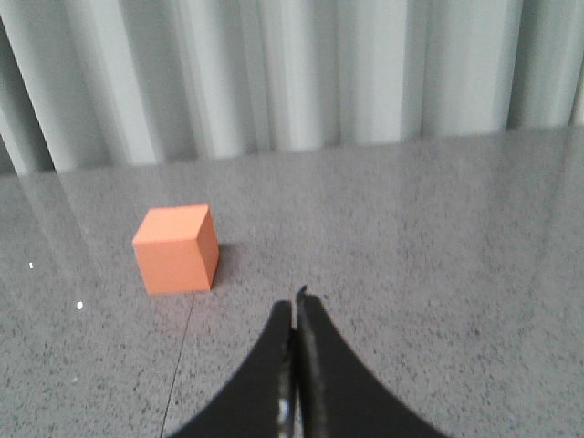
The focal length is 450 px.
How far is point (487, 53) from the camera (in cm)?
67.0
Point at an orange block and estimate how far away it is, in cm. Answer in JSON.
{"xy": [178, 248], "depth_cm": 40.8}
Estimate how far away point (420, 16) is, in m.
0.642
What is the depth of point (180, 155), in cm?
73.4
